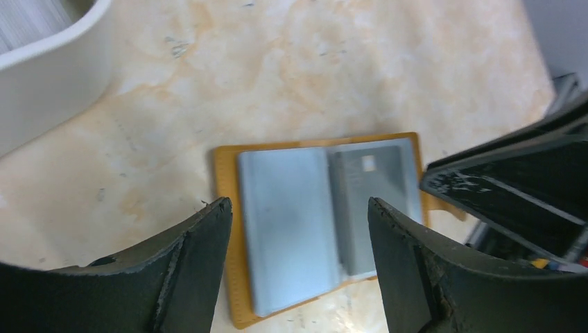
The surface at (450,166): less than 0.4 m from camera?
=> yep
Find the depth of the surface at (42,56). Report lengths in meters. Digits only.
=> 0.082
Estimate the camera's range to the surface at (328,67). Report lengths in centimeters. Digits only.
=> 22.1
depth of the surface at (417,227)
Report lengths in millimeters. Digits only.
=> 103
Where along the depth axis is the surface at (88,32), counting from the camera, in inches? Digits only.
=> 3.8
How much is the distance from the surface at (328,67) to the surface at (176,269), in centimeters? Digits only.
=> 18.0
